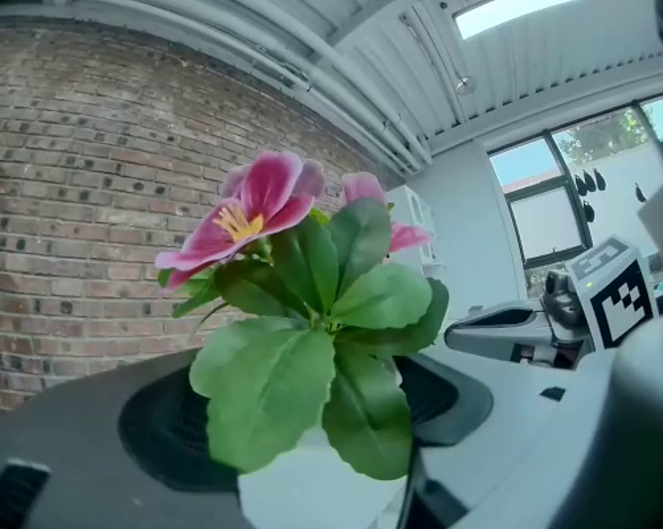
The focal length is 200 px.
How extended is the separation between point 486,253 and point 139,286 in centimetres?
285.0

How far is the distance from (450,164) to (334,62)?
2.042 m

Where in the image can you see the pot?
[301, 508]

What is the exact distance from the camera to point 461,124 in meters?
2.033

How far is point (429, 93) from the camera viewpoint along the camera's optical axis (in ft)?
5.239

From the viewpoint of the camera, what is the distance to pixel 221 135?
74.6 cm

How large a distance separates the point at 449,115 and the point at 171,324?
3220 millimetres

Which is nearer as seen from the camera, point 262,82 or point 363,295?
point 363,295

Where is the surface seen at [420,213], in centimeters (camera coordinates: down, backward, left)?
(-44.3, -167.1, -79.6)

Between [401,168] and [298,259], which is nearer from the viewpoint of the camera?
[298,259]

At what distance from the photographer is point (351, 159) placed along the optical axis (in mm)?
1626

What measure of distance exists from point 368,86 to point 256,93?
82.8cm

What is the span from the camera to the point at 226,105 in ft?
2.547

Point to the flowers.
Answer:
(256, 212)

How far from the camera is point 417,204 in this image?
1.680m

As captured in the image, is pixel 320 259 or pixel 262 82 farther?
pixel 262 82

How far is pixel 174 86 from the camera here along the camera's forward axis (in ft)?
1.831

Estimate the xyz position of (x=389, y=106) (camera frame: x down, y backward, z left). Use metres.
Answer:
(-1.318, -1.357, -0.514)

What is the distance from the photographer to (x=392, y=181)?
2280mm
